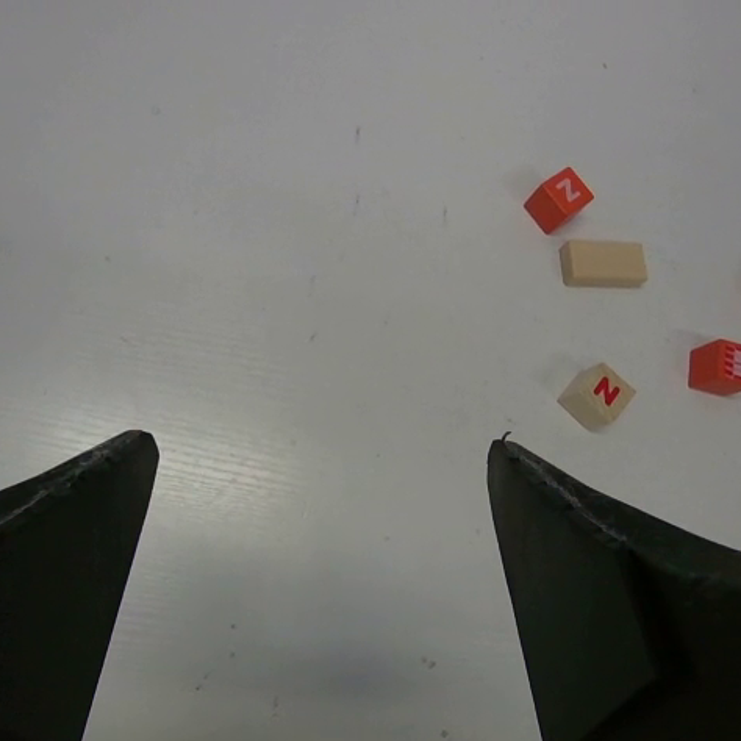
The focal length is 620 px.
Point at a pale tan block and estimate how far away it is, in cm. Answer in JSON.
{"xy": [590, 264], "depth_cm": 43.2}
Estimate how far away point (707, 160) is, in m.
0.490
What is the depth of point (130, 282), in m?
0.389
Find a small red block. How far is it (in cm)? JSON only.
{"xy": [563, 194], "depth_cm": 42.3}
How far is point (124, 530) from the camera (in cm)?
13.2
